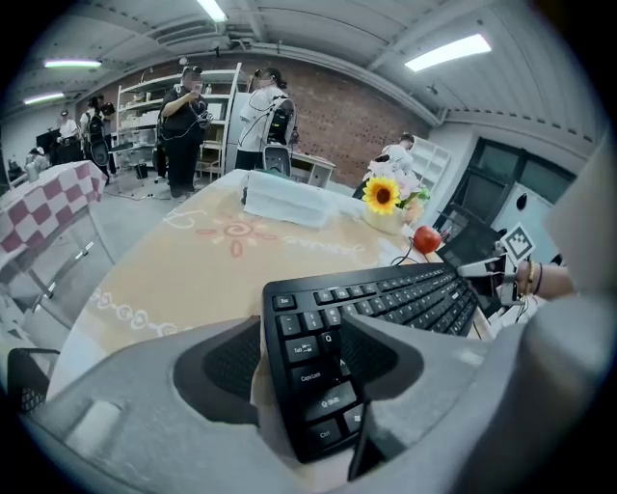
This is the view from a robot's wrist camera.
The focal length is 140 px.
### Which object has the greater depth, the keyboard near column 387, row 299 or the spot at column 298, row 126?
spot at column 298, row 126

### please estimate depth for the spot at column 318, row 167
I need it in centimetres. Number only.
260.8

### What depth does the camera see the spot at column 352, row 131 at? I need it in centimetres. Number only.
242.4

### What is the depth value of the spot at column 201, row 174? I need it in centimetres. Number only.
216.9

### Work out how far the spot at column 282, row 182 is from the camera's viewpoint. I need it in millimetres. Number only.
246

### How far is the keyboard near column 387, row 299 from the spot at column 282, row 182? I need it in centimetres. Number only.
23.9

